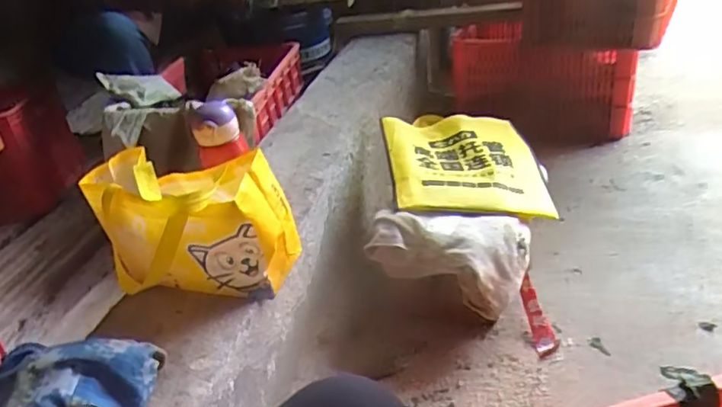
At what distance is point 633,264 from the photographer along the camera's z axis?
1.17m

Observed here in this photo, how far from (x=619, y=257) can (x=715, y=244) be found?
202 millimetres

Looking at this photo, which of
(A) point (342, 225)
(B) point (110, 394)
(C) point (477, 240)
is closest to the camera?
(B) point (110, 394)

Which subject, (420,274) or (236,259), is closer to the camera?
(236,259)

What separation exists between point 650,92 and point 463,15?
26.64 inches

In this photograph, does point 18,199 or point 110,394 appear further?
point 18,199

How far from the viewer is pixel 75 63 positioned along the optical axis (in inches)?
57.27

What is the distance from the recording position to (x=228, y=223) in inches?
28.93

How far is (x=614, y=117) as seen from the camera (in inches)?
68.42

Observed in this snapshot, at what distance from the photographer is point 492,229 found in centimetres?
102.4

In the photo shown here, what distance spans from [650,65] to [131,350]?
6.942ft

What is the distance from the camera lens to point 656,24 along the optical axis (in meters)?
1.47

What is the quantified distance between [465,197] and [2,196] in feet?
4.03

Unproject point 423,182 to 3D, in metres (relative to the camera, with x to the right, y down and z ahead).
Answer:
(0.114, -0.038, 1.070)

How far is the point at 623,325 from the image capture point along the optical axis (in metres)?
1.03

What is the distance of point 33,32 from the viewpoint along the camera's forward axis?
57.16 inches

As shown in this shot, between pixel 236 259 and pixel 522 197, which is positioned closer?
pixel 236 259

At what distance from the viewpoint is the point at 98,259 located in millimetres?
1417

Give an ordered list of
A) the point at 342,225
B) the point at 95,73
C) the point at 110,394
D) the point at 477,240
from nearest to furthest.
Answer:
the point at 110,394
the point at 477,240
the point at 342,225
the point at 95,73

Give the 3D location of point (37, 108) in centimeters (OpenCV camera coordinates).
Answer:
(-83.8, -24.6, 151.6)

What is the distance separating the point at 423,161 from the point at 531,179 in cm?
20.6

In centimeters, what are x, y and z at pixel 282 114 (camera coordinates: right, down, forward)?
(-19.2, -21.6, 142.2)

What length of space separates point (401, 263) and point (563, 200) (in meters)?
0.51
